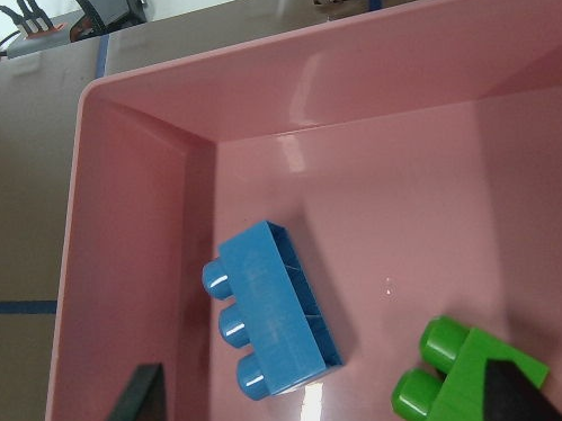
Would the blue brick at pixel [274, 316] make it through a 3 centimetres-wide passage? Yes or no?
No
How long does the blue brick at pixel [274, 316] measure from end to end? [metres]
Roughly 0.095 metres at its longest.
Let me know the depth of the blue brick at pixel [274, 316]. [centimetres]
Roughly 30.2 centimetres from the viewpoint.
